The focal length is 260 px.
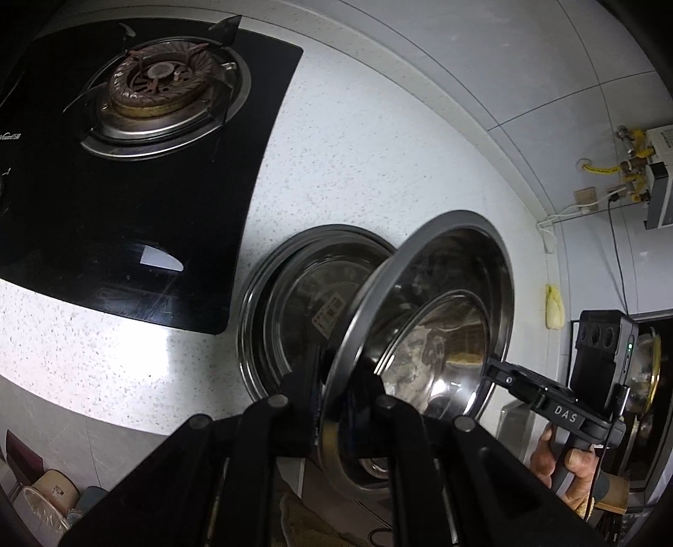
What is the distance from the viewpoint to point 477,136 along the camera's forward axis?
0.438 metres

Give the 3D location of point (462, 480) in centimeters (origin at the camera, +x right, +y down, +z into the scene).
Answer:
(3.5, 5.4, 4.8)

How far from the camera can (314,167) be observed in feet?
0.821

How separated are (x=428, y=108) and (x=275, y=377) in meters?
0.511

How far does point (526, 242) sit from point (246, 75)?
2.427 feet

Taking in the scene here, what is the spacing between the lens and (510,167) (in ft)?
1.635

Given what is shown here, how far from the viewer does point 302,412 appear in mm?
78

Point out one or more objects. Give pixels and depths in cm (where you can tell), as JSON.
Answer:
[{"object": "tiled wall", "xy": [526, 83]}, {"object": "steel bowl", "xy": [441, 303], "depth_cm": 16.6}, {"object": "white speckled counter", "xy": [358, 147], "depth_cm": 28.4}, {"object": "black gas hob", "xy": [139, 168], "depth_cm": 15.5}]

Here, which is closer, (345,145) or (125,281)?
(125,281)

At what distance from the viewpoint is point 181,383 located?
16.4cm

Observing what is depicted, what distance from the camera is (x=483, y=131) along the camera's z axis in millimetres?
420

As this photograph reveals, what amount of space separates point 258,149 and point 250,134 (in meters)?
0.020

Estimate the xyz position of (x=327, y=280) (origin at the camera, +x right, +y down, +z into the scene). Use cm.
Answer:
(-0.5, -0.2, 22.9)

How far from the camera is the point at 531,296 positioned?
0.545m

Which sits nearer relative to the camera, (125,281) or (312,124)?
(125,281)

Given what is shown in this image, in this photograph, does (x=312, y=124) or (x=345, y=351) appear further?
(x=312, y=124)

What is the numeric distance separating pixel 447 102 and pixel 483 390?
1.601ft

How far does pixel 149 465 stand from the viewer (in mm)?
43
